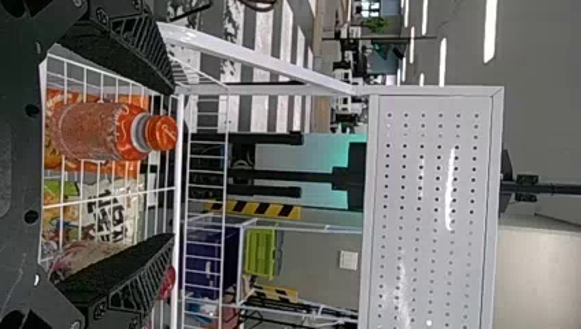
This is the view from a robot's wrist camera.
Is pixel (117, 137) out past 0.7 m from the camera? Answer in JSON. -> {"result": false}
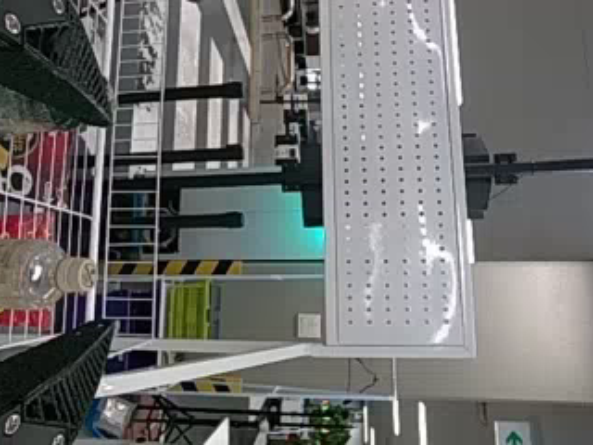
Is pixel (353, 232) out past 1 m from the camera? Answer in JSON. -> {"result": false}
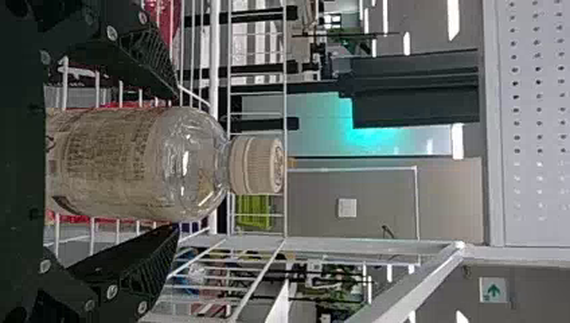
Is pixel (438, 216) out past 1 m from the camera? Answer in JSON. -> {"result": true}
